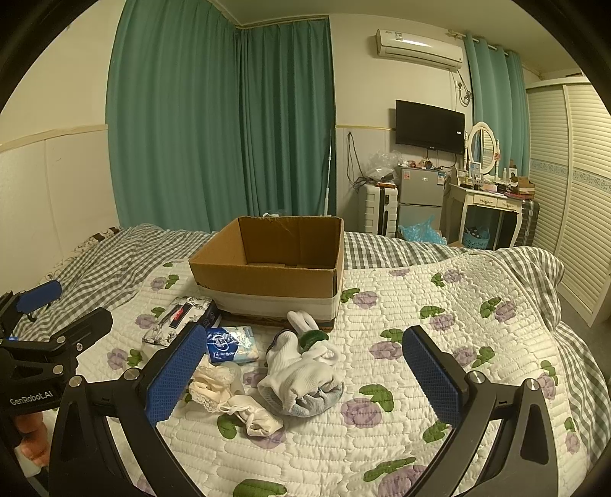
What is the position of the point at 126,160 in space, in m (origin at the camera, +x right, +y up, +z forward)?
(-0.864, 0.465, 0.832)

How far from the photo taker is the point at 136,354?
282 mm

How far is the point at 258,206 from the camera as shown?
2366 millimetres

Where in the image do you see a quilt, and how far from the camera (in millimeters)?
[439,306], 362 millimeters

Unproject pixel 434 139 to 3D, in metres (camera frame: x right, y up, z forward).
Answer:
(1.193, 1.077, 1.745)

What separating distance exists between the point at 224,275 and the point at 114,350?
24.8cm

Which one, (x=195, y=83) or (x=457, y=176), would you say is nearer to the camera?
(x=195, y=83)

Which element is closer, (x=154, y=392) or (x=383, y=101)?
(x=154, y=392)

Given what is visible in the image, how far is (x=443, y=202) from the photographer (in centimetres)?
183.4

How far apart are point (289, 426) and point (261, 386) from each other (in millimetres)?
55

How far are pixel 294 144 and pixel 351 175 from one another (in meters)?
0.614

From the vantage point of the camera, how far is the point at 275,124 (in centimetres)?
203.5

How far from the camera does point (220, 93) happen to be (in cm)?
154.1

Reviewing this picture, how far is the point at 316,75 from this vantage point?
1767mm

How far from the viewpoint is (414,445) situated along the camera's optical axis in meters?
0.169

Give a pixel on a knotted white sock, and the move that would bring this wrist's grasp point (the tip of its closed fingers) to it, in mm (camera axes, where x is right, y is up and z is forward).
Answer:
[254,415], offset (-52, -125, 68)

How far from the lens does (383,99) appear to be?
1.736 metres

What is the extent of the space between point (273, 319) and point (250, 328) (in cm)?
3.7

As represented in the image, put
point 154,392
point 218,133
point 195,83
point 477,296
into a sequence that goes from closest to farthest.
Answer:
1. point 154,392
2. point 477,296
3. point 195,83
4. point 218,133
